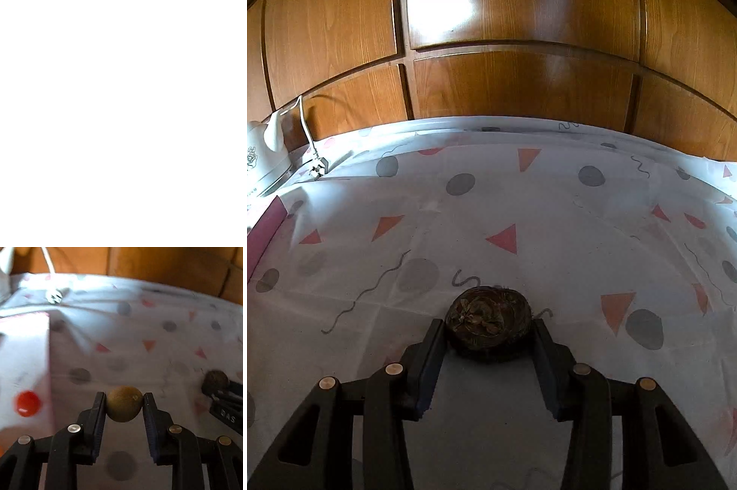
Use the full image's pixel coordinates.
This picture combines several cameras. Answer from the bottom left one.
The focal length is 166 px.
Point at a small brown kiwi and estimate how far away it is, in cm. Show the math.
Location: (124, 404)
Opposite edges: (106, 404), (142, 404)
Apparent size = 142 - 106 = 36 px
Physical size ≈ 2.4 cm
Depth = focal length * physical size / apparent size = 166 * 2.4 / 36 = 11.1 cm
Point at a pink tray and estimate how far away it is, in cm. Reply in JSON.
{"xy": [45, 354], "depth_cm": 21.5}
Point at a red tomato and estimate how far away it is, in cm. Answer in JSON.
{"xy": [28, 403], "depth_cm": 13.8}
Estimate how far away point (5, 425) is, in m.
0.131
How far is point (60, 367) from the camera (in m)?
0.206
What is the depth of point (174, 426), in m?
0.078
